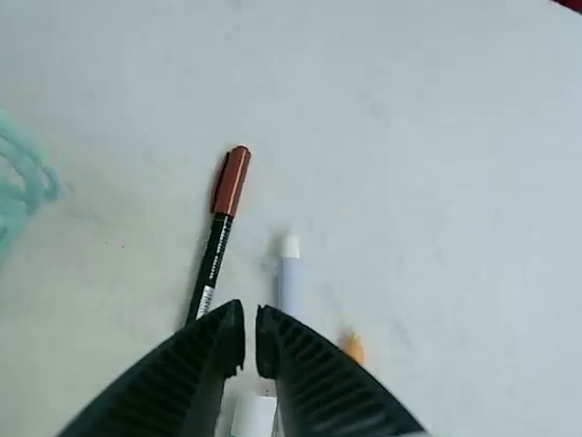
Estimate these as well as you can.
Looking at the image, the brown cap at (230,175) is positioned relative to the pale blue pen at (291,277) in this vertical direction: up.
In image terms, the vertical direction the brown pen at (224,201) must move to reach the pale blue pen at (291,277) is down.
